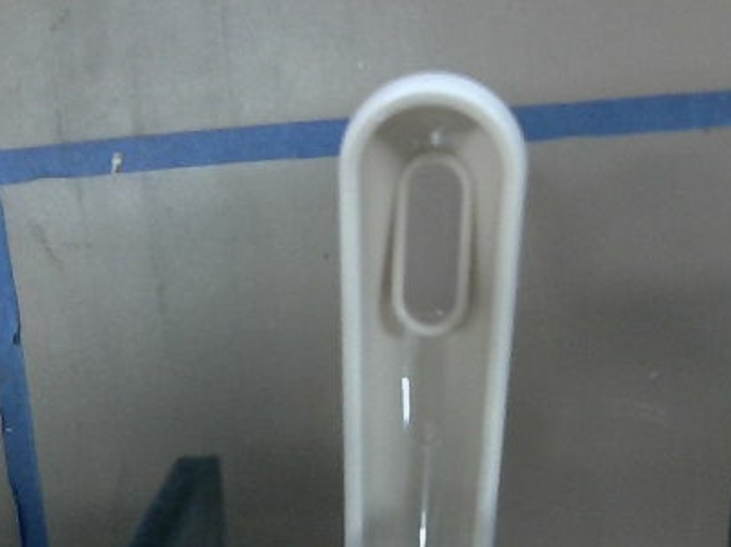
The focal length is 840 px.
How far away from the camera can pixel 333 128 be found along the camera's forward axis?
233 mm

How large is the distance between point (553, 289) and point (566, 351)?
0.018 m

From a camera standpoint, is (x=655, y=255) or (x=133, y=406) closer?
(x=655, y=255)

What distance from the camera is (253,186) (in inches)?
9.37

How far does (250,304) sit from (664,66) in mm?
131

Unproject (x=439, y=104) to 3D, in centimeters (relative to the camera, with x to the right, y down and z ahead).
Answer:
(1.9, -4.2, 21.1)

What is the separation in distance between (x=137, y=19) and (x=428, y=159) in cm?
9.0

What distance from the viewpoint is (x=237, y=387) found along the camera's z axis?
245 mm

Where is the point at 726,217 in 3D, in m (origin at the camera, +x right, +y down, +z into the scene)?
(0.097, -0.015, 0.221)

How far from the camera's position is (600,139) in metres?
0.224

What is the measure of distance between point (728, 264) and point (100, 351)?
17.9 cm

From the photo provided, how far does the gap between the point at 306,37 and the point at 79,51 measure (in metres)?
0.064

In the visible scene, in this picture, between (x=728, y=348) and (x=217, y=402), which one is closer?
(x=728, y=348)

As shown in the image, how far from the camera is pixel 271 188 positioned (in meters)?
0.238

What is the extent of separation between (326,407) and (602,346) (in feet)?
0.262

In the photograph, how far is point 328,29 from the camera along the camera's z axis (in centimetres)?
23.1

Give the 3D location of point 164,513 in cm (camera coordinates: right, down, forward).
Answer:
(-3.0, 3.5, 12.5)

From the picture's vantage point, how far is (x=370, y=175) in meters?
0.223

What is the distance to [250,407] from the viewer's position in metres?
0.245

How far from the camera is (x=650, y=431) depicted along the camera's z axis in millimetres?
230
